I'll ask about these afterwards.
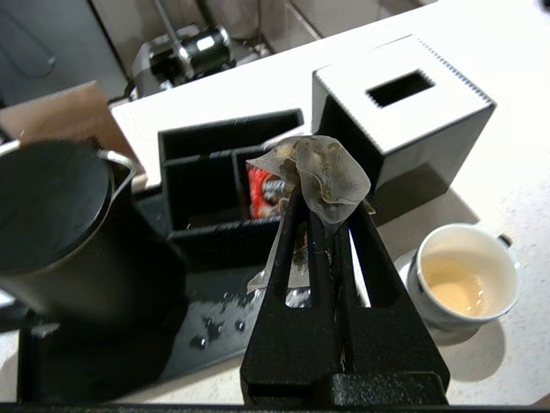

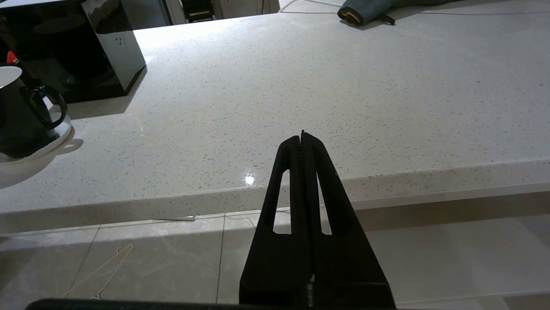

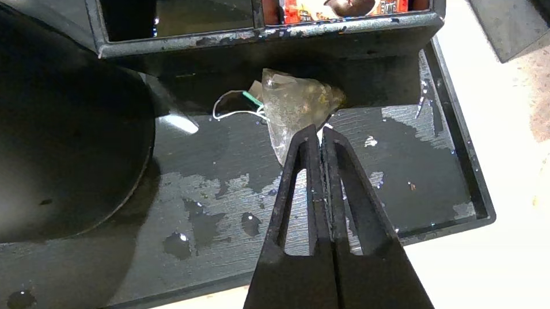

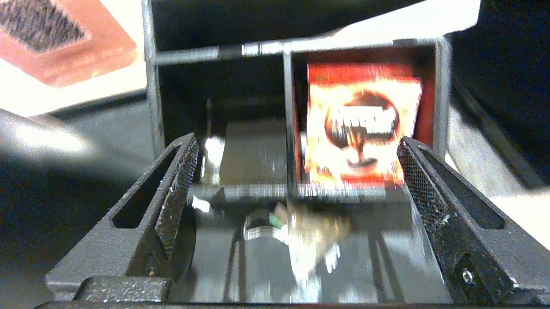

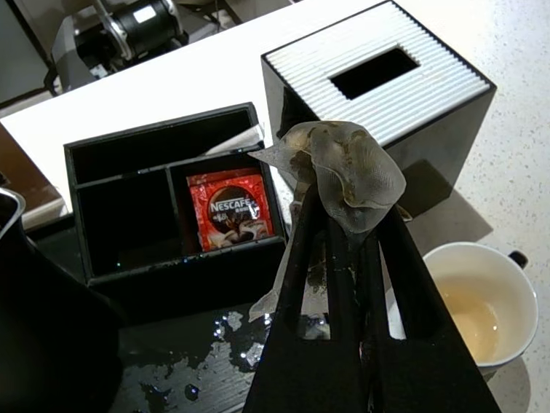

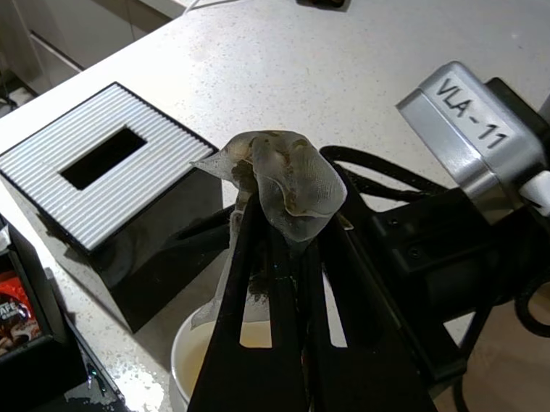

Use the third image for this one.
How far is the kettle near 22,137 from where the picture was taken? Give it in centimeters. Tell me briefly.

Somewhere near 15.1 centimeters.

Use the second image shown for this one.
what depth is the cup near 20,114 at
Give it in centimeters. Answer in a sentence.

That's 34.7 centimeters.

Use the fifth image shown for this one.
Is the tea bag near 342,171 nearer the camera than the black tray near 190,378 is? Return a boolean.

true

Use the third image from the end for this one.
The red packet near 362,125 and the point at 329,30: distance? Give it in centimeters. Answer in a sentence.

My estimate is 6.3 centimeters.

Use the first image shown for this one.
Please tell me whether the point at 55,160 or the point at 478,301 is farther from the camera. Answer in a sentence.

The point at 478,301 is further.

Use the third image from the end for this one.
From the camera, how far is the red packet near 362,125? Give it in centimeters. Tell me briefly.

Roughly 17.4 centimeters.

